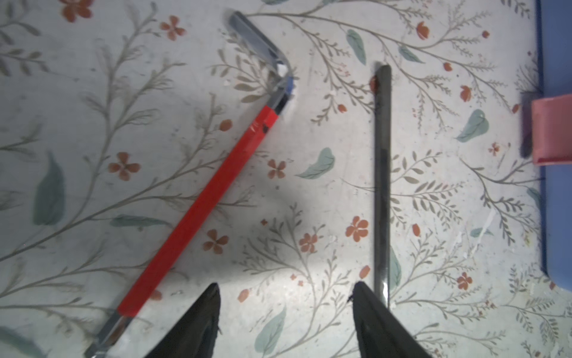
[request] To swap the black hex key seen at <382, 186> and the red-sleeved hex key seen at <198, 210>, which way should someone at the camera slide the black hex key seen at <382, 186>, left or right?
[reply] left
[request] Would shifting the gripper slightly rightward, as seen by the camera, bring it nearer to the red-sleeved hex key seen at <198, 210>?
[reply] no
[request] If this photo were printed mirror-reversed across a two-page spread, which page would the black hex key seen at <382, 186> be on, right or left?
[reply] left
